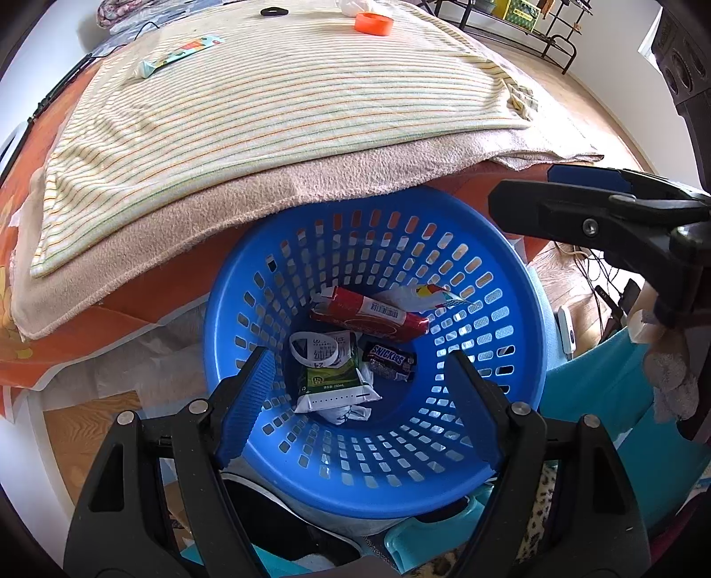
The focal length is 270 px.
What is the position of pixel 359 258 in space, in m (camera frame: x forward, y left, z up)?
(0.310, -0.003, 0.025)

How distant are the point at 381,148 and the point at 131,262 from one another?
156mm

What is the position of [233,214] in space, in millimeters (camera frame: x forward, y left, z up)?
(121, 60, 32)

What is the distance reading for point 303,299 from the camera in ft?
1.099

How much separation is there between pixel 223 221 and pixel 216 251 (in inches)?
3.00

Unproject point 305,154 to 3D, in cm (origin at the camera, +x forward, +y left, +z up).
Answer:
(13.3, 2.7, 6.7)

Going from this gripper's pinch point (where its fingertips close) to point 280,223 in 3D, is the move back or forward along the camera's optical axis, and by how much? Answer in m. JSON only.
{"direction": "forward", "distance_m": 0.059}

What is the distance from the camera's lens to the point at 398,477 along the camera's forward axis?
169 millimetres

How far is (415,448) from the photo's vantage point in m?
0.222

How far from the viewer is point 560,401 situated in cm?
26.2

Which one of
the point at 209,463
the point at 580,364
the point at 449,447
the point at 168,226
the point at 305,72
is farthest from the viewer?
the point at 580,364

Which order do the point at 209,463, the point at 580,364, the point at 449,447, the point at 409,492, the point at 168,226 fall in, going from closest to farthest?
the point at 209,463 < the point at 168,226 < the point at 409,492 < the point at 449,447 < the point at 580,364

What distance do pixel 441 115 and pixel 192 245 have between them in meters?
0.182

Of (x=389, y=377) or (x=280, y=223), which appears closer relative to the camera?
(x=280, y=223)

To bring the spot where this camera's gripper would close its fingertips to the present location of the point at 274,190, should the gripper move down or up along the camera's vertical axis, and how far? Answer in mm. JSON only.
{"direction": "up", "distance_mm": 79}

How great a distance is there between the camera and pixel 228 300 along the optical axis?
17.0 centimetres

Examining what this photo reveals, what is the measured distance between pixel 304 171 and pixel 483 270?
0.586ft

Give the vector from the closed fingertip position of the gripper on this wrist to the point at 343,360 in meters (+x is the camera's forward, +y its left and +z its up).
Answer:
(0.195, 0.016, -0.063)

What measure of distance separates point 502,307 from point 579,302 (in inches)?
19.85

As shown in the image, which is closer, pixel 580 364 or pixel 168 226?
pixel 168 226

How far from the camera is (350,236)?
266 millimetres

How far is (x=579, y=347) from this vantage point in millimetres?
461

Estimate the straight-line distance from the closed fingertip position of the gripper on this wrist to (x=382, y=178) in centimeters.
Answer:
9.4

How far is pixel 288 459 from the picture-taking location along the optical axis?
0.150m

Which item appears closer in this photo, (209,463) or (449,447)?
(209,463)

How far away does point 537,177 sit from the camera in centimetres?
21.8

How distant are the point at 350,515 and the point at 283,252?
0.202 metres
